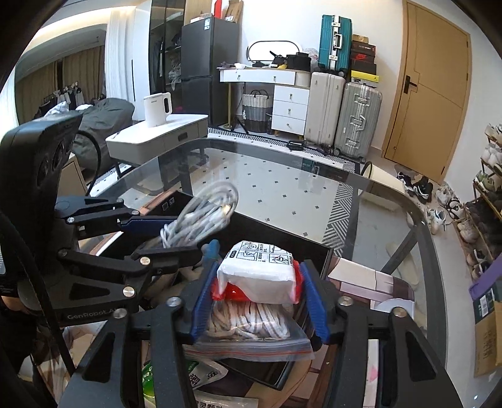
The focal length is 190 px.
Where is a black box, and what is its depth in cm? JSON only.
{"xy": [360, 65], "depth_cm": 113.1}
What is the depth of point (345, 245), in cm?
26.1
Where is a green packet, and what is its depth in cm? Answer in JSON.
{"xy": [203, 373], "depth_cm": 11.4}
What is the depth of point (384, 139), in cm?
171.2
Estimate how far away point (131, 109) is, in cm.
133.3
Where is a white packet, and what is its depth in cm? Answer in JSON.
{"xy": [262, 269], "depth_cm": 10.7}
